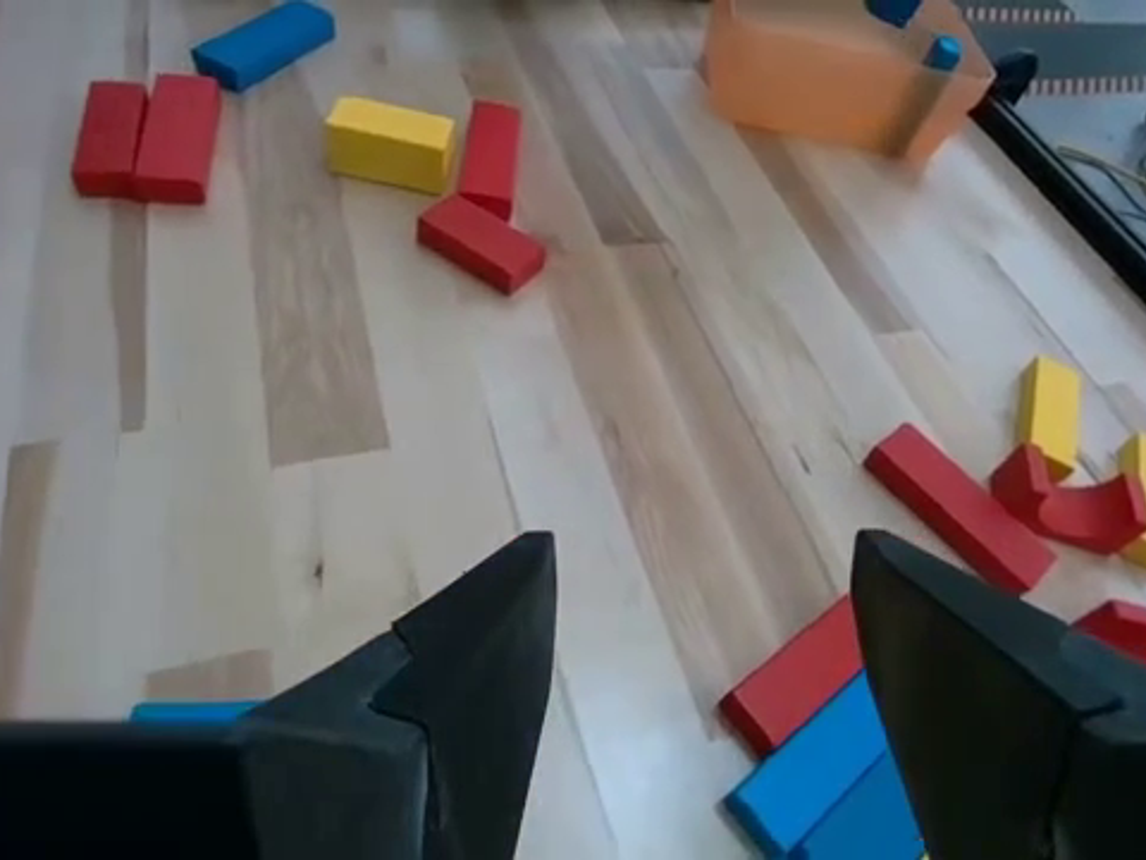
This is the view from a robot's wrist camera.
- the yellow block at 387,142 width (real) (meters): 0.038
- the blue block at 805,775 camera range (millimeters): 260
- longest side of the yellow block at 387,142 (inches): 2.5
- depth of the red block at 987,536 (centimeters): 34.3
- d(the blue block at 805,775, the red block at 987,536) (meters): 0.147
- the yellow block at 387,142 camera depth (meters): 0.398
